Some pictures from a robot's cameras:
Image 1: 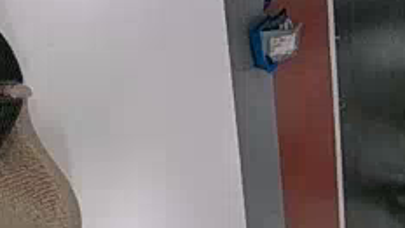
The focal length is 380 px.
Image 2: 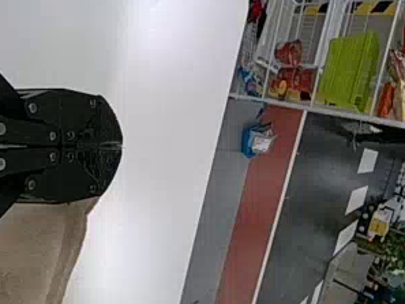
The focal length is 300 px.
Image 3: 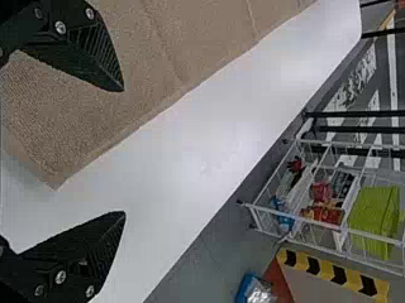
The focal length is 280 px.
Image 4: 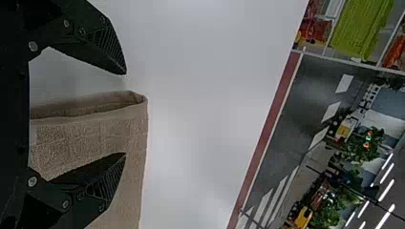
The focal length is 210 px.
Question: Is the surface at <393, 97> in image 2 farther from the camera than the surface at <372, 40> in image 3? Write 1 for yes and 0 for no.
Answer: 0

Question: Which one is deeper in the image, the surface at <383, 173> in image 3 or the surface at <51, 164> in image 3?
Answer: The surface at <383, 173> in image 3.

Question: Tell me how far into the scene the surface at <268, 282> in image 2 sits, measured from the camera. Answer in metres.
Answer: 3.40 metres.

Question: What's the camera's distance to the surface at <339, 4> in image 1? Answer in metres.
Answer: 2.83 metres.

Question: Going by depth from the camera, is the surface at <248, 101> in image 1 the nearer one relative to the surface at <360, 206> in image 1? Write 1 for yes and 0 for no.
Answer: 1

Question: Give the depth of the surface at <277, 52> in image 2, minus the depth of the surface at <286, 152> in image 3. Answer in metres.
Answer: -0.61 metres.

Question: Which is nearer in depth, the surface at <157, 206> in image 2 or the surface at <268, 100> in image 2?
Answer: The surface at <157, 206> in image 2.

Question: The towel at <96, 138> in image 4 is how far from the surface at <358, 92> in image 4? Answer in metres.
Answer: 11.20 metres.

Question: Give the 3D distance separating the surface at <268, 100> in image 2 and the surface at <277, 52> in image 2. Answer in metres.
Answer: 0.26 metres.

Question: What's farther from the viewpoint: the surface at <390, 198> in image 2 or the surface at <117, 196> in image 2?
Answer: The surface at <390, 198> in image 2.

